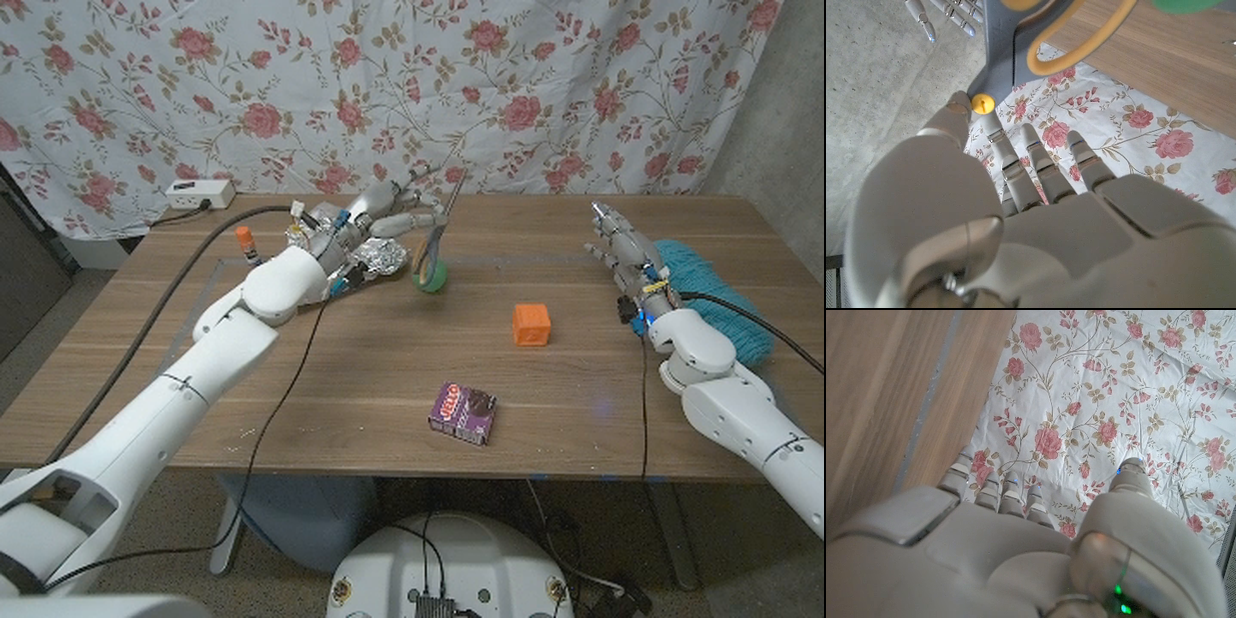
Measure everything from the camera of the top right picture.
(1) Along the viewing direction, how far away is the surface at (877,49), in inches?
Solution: 25.6
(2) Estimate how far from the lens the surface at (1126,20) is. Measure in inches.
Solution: 13.2
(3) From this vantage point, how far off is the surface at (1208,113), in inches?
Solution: 15.5
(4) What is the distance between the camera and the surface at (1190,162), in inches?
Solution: 17.1
